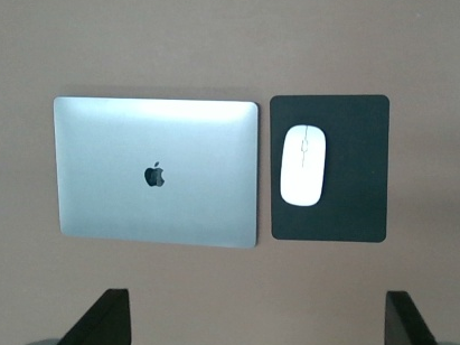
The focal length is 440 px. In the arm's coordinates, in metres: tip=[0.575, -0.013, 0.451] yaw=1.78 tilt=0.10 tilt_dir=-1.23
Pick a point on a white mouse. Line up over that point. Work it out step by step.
White mouse: at (304, 145)
Spot straight below the gripper: (310, 161)
Gap right in the image ≈ -0.007 m
Gap up in the image ≈ 0.023 m
Image right, in the arm's axes = (cos(yaw), sin(yaw)) = (cos(1.78), sin(1.78)) = (-0.208, 0.978)
Image up, in the arm's axes = (-sin(yaw), cos(yaw)) = (-0.978, -0.208)
Move = gap right · image right + gap up · image up = -0.007 · (-0.208, 0.978) + 0.023 · (-0.978, -0.208) = (-0.021, -0.012) m
New position = tip + move = (0.575, -0.013) + (-0.021, -0.012) = (0.554, -0.025) m
Length of the move = √((-0.021)² + (-0.012)²) = 0.024 m
Lined up to begin with (within 0.02 m)? 0.024 ≥ 0.02, so no
